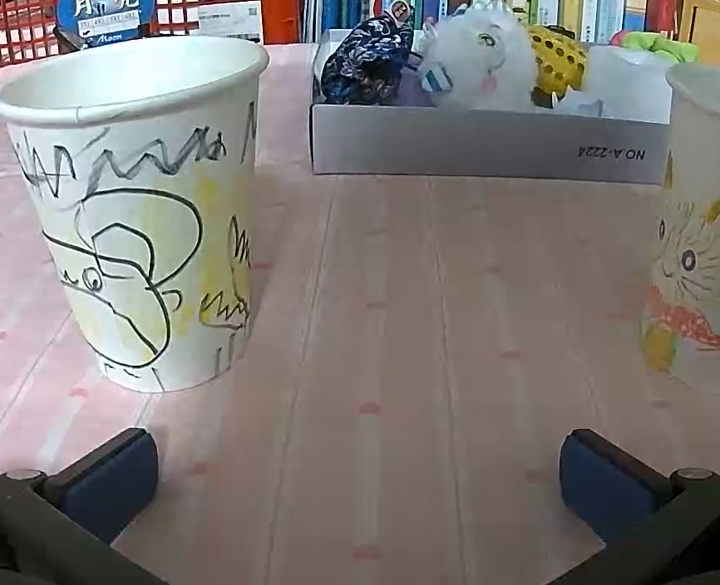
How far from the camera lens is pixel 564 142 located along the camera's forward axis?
0.927 feet

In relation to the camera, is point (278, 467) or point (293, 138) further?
point (293, 138)

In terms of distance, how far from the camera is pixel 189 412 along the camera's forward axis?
16.8 centimetres

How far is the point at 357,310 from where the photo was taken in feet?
0.685

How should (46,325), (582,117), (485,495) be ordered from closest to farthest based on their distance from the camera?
1. (485,495)
2. (46,325)
3. (582,117)

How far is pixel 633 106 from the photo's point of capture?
30.2 centimetres

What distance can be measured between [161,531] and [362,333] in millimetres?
91

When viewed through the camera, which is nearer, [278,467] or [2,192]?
[278,467]

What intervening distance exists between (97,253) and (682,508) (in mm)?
136

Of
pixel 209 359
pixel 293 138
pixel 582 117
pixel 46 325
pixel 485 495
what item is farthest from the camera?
pixel 293 138

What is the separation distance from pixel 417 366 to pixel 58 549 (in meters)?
0.130

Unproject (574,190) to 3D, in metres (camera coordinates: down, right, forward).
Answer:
(-0.049, 0.103, 0.284)

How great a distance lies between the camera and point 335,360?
188mm

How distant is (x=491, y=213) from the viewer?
264 mm

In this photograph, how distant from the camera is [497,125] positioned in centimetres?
27.8

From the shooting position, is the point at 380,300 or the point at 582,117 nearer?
the point at 380,300

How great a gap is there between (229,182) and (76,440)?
8.3cm

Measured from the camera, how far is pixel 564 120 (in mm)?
276

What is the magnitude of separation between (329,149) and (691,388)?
0.622ft

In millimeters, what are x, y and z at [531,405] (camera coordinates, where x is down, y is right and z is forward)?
(33, 49, 171)

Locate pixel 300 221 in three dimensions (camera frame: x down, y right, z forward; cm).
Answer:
(-3.0, -2.5, 25.8)

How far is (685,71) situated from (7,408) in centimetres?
23.2

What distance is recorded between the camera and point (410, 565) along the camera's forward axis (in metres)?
0.130
